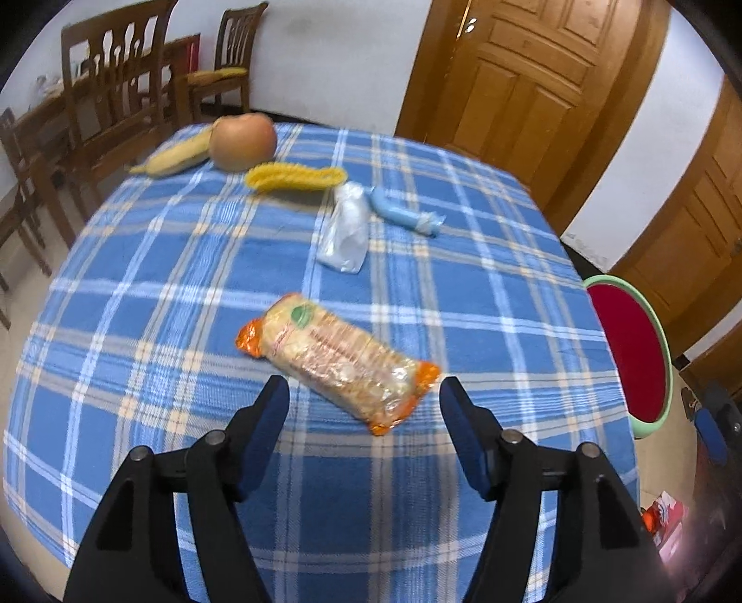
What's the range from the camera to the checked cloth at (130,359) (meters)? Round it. about 0.13 m
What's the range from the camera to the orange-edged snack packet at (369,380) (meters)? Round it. about 0.14 m
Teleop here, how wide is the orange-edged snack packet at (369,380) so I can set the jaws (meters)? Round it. about 0.04 m
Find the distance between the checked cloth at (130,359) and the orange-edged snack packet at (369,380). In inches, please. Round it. about 6 in
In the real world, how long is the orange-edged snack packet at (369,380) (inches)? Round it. about 4 in
